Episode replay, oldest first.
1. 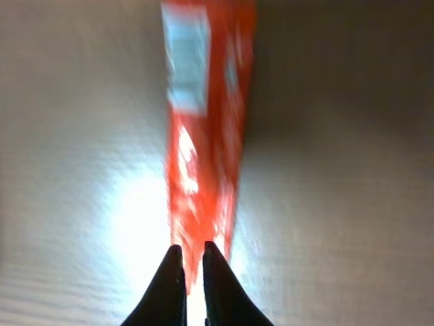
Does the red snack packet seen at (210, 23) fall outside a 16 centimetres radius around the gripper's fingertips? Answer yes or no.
No
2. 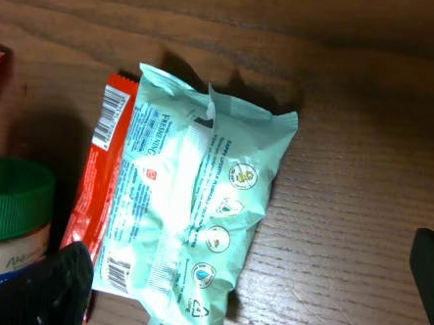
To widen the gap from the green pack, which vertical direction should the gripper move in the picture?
down
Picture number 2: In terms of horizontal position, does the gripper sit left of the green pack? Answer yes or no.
No
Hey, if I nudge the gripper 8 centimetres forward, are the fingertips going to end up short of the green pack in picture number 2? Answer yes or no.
No
